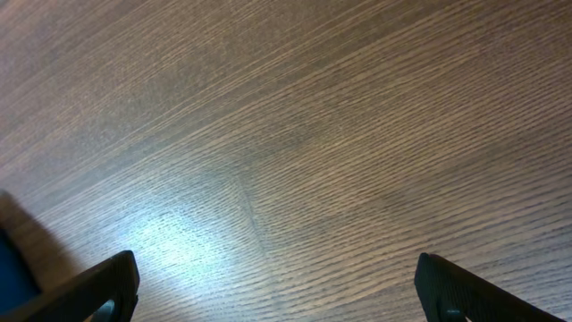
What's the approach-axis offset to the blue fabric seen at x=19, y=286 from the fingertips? 10.7 centimeters
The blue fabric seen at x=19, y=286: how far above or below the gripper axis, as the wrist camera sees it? Down 13.1 centimeters
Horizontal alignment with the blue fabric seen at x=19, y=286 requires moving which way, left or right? Left
